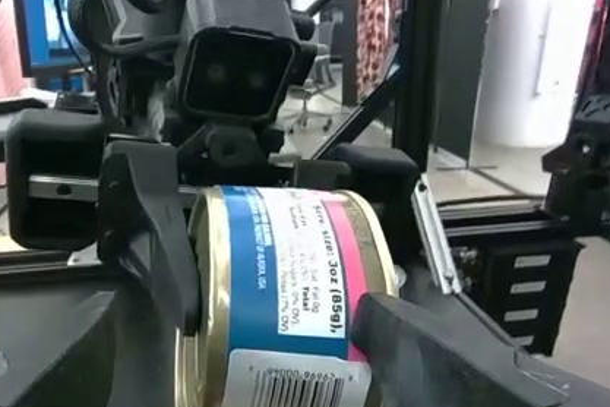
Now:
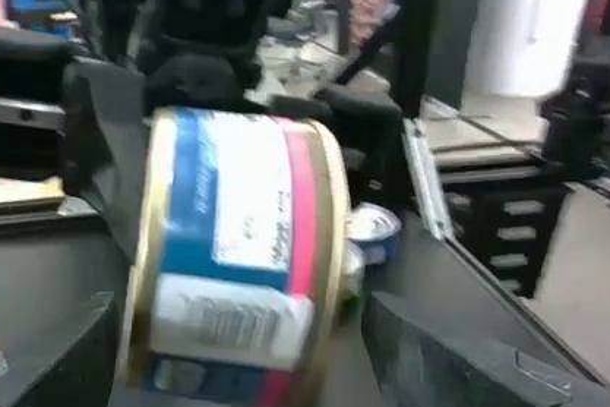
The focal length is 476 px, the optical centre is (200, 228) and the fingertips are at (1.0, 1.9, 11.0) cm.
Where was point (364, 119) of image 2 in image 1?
[382, 176]
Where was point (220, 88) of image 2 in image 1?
[247, 156]
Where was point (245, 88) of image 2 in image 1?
[268, 153]
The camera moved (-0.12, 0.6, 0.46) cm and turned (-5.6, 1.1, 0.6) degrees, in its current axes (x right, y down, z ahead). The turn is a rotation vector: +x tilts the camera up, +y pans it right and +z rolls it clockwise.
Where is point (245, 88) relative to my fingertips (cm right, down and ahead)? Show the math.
Match in image 1: (268, 153)
Lens distortion: small
With the camera's turn undone = (268, 153) rotated by (5.6, -1.1, -0.6) degrees = (259, 104)
Parallax in y = 104 - 88 = 16 px
Pixels from centre = 104 - 228 = -124 px
Depth = (focal length * move down - pixels from centre * move ahead) / parallax = (476 * 0.6 - (-124) * 0.46) / 16 = (285.6 - (-57.04)) / 16 = 342.64 / 16 = 21.4 cm
Right of the camera = (x - centre x) * depth / focal length = (245 - 200) * 21.4 / 476 = 2.0 cm
Down from the camera = (y - centre y) * depth / focal length = (88 - 228) * 21.4 / 476 = -6.3 cm
From the fingertips = (right, down, depth) - fingertips = (2.0, -6.3, 21.4) - (1.0, 1.9, 11.0) = (1.0, -8.2, 10.4) cm
Would closing now pinch that exact spot? no
